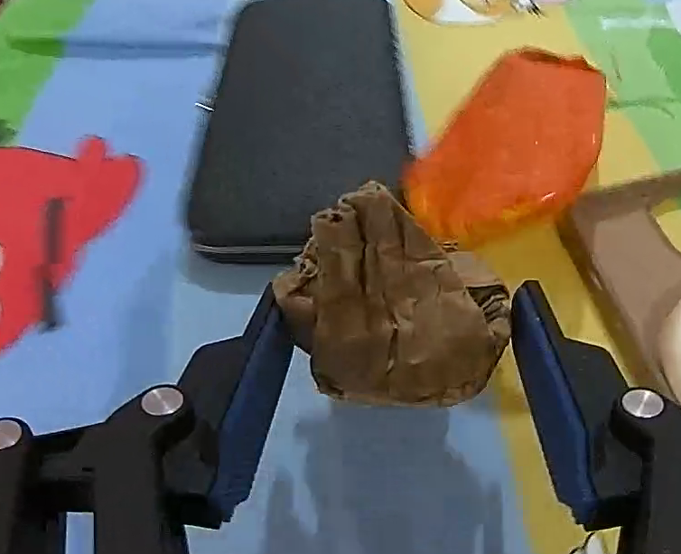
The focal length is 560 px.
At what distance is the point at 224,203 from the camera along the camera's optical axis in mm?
182

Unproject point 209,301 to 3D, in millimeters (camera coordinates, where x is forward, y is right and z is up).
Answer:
(177, -42, -9)

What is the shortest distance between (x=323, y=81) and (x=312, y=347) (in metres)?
0.140

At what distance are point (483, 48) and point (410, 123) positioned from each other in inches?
2.72

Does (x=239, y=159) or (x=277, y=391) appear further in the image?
(x=239, y=159)

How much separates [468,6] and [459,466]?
236 millimetres

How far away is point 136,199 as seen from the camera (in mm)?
203

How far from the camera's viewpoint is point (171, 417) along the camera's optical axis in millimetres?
77

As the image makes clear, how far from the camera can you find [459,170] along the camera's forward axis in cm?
15.1

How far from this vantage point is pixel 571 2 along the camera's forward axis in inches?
10.65

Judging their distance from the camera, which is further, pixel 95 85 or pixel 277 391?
pixel 95 85

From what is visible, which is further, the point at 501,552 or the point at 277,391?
the point at 501,552

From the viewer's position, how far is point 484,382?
0.377ft

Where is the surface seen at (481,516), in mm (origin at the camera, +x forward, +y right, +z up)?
(134, 35, -64)

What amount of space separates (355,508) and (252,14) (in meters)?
0.219

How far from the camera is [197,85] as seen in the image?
241 millimetres

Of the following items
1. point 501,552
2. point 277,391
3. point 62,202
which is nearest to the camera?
point 277,391

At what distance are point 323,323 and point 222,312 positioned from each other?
7.2cm

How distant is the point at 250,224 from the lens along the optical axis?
0.178 m

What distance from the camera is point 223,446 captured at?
0.254 ft

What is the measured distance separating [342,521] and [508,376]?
0.206 ft

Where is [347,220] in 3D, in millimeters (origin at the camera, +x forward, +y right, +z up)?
(113, 1, 11)

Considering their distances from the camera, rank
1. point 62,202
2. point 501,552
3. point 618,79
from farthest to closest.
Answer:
point 618,79 → point 62,202 → point 501,552
